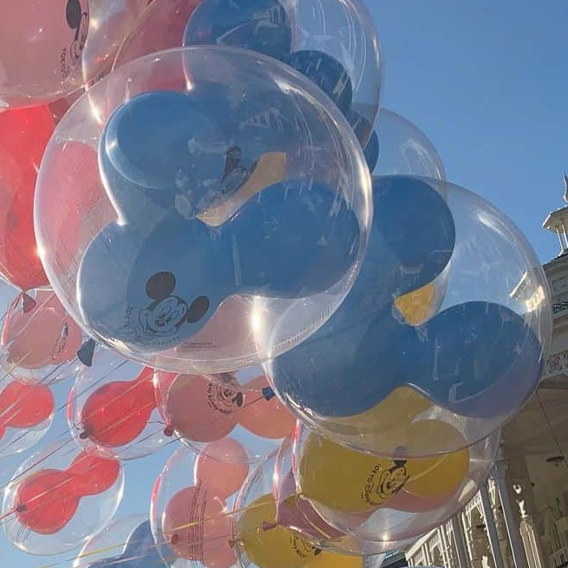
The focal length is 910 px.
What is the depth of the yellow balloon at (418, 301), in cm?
358.4
